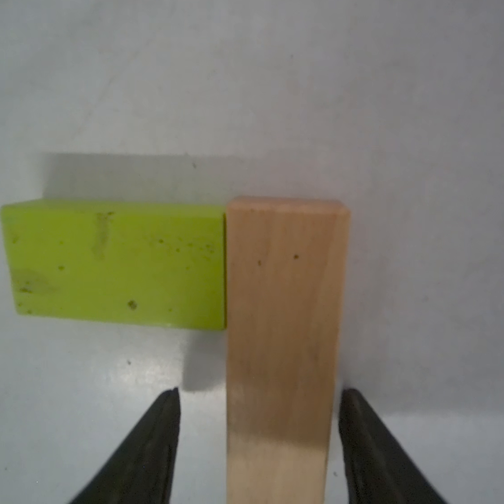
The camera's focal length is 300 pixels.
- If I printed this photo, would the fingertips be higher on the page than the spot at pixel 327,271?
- No
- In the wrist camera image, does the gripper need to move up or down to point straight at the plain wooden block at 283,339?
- Up
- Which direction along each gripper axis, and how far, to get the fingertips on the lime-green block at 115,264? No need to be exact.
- Left: 1 inch, then up: 2 inches, then forward: 0 inches
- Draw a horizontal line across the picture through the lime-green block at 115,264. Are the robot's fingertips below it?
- Yes
